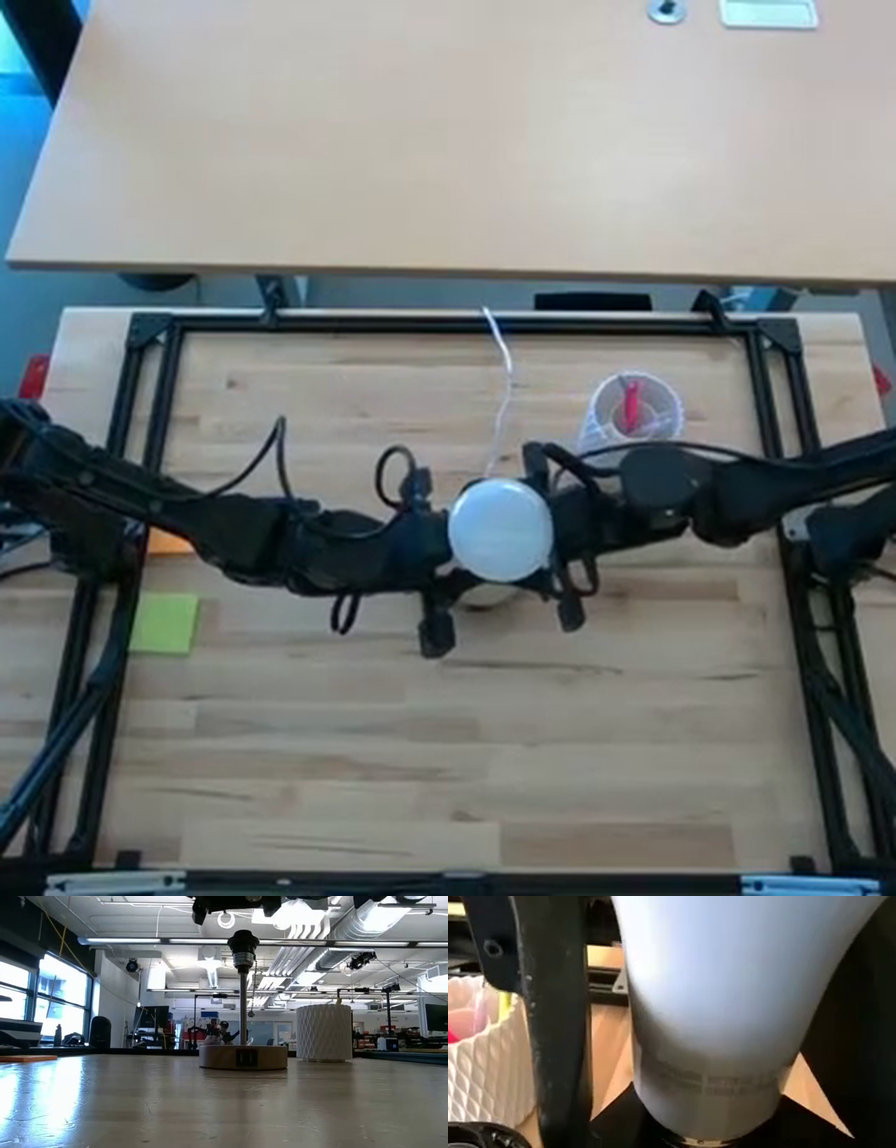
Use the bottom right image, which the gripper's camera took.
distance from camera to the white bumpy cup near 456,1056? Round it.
Depth: 30 centimetres.

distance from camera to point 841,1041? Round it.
Depth: 6 centimetres.

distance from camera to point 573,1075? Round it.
Depth: 6 centimetres.

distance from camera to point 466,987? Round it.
Depth: 37 centimetres.

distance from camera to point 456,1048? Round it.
Depth: 30 centimetres.

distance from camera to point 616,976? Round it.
Depth: 58 centimetres.

